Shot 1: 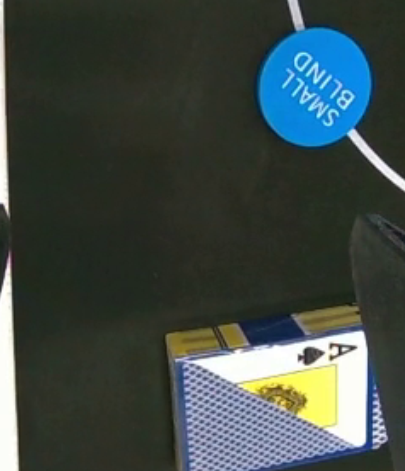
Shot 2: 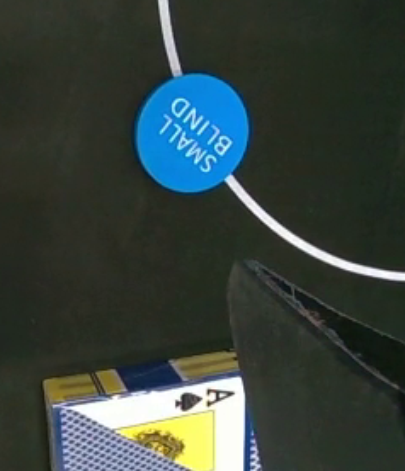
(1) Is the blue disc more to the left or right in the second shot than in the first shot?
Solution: left
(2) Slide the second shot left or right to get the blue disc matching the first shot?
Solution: right
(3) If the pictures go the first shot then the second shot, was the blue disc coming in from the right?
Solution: yes
